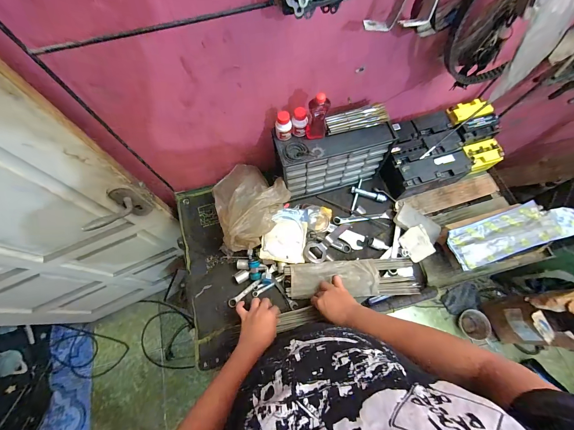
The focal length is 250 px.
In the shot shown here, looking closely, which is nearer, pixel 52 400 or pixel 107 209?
pixel 107 209

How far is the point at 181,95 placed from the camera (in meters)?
0.529

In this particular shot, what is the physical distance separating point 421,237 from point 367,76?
45.0 cm

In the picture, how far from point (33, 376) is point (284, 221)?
58.05 inches

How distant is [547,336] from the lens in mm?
946

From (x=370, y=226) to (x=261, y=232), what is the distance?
1.091 ft

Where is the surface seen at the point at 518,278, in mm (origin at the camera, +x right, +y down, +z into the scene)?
(1151, 318, 1259)

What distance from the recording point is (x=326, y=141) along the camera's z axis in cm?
63.4

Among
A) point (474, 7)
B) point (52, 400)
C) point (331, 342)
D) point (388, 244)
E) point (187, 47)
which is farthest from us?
point (52, 400)

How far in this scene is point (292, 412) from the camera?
10.31 inches

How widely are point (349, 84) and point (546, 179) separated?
4.825ft

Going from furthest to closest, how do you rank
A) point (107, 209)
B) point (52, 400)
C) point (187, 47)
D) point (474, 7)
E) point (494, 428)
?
point (52, 400), point (107, 209), point (474, 7), point (187, 47), point (494, 428)

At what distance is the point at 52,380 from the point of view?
1236mm

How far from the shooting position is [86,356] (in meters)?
1.312

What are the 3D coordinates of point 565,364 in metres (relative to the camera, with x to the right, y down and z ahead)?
(1.321, 0.710, 1.201)

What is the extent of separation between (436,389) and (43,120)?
0.649 m

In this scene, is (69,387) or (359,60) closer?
(359,60)

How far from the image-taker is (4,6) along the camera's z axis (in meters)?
0.340

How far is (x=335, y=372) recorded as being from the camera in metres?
0.301

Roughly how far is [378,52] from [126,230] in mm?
865

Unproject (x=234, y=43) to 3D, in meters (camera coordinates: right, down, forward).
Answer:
(-0.095, -0.312, 0.460)

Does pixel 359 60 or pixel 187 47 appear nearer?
pixel 187 47

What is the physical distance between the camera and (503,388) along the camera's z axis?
32.0 centimetres
